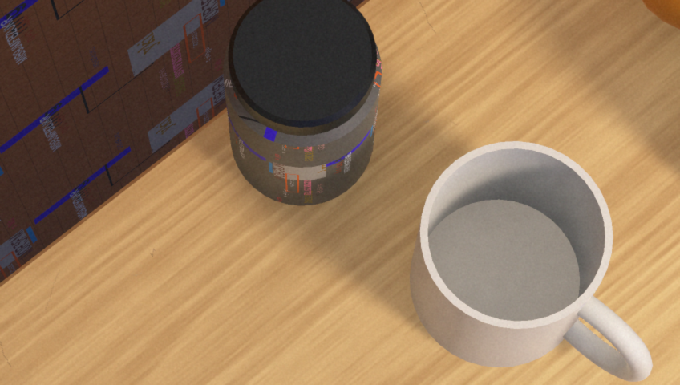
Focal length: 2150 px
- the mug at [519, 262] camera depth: 92 cm
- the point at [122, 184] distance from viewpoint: 154 cm
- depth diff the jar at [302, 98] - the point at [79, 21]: -39 cm
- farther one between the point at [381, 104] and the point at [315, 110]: the point at [381, 104]
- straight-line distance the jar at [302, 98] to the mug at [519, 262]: 15 cm
